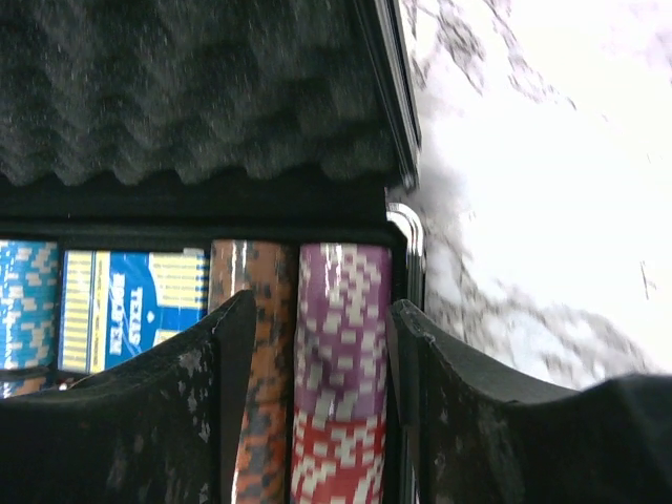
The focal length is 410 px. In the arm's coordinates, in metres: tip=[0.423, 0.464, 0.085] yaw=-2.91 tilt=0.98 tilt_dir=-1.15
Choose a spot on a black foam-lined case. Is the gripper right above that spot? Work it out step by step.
Black foam-lined case: at (169, 125)
Spot straight below the gripper: (331, 307)
Error right in the image ≈ -0.051 m
Error up in the image ≈ 0.067 m
Image right, in the arm's axes = (cos(yaw), sin(yaw)) = (cos(-2.91), sin(-2.91)) = (-0.973, -0.230)
Image up, in the arm's axes = (-sin(yaw), cos(yaw)) = (0.230, -0.973)
Move = error right × image right + error up × image up = -0.051 × (-0.973, -0.230) + 0.067 × (0.230, -0.973) = (0.065, -0.053) m
Goal = tip + move = (0.423, 0.464) + (0.065, -0.053) = (0.488, 0.411) m
Distance to move = √(0.065² + (-0.053)²) = 0.084 m
Lined up (within 0.02 m)? 0.084 ≥ 0.02, so no
